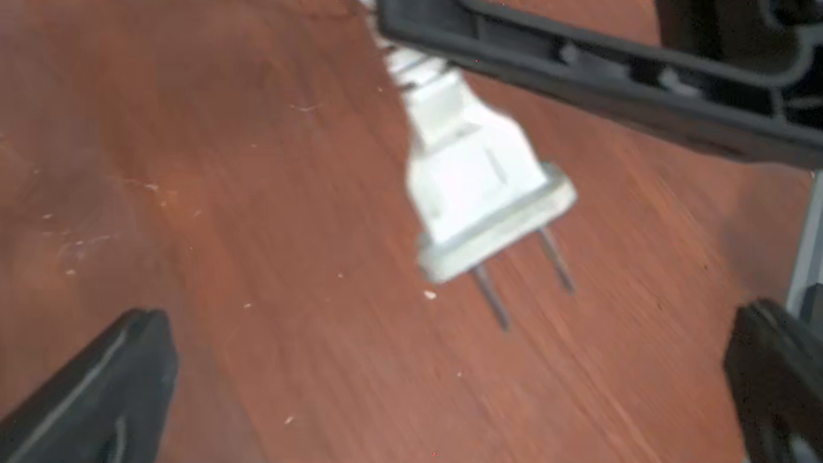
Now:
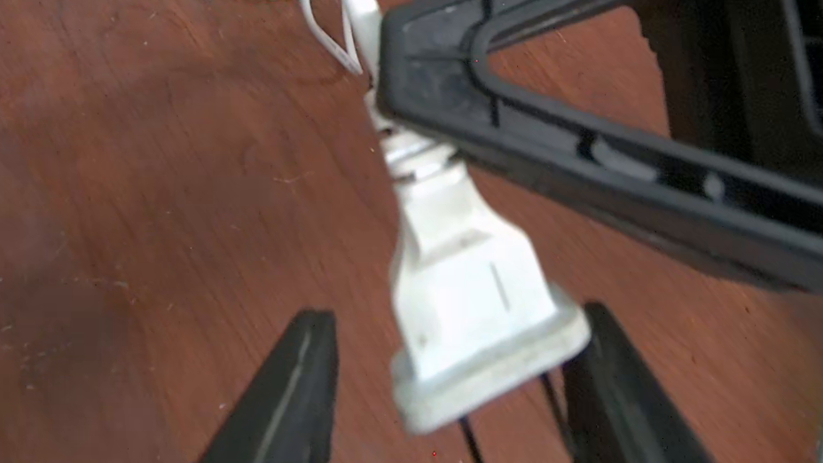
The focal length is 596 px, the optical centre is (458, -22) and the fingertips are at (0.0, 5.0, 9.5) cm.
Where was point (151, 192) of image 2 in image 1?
[176, 105]
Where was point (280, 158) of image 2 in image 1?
[297, 87]
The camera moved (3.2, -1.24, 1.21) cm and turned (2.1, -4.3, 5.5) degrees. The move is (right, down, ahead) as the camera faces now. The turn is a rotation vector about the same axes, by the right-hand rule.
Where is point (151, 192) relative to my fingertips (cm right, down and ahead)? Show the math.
In image 1: (176, 105)
Lens distortion: small
Corrected for the turn = (176, 105) rotated by (-2.1, 4.3, -5.5) degrees = (241, 148)
Parallax in x = 241 − 151 = 90 px
Pixels from centre = 241 − 458 = -217 px
Depth = (focal length × move right − pixels from centre × move ahead) ÷ parallax = (596 × 3.2 − (-217) × 1.21) ÷ 90 = (1907.2 − (-262.57)) ÷ 90 = 2169.77 ÷ 90 = 24.1 cm
Right of the camera ≈ -12.4 cm
Down from the camera ≈ 8.1 cm
Offset = (right, down, depth) − fingertips = (-12.4, 8.1, 24.1) − (0.0, 5.0, 9.5) = (-12.4, 3.1, 14.6) cm
Would the fingertips close on that exact spot? no
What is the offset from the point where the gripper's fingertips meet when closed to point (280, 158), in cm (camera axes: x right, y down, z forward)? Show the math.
In image 1: (297, 87)
Lens distortion: small
Corrected for the turn = (297, 87) rotated by (-2.1, 4.3, -5.5) degrees = (355, 120)
Parallax in x = 355 − 280 = 75 px
Pixels from centre = 355 − 458 = -103 px
Depth = (focal length × move right − pixels from centre × move ahead) ÷ parallax = (596 × 3.2 − (-103) × 1.21) ÷ 75 = (1907.2 − (-124.63)) ÷ 75 = 2031.83 ÷ 75 = 27.1 cm
Right of the camera ≈ -8.1 cm
Down from the camera ≈ 7.7 cm
Offset = (right, down, depth) − fingertips = (-8.1, 7.7, 27.1) − (0.0, 5.0, 9.5) = (-8.1, 2.7, 17.6) cm
Would the fingertips close on that exact spot? no
